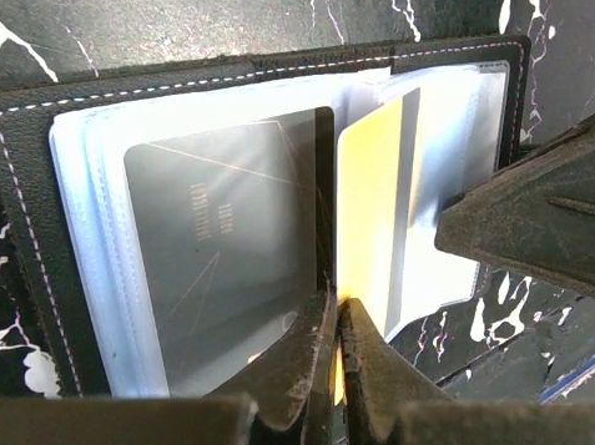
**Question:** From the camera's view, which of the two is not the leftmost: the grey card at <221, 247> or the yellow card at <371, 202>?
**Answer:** The yellow card.

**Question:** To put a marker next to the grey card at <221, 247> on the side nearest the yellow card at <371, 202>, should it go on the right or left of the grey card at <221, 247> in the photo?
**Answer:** Right.

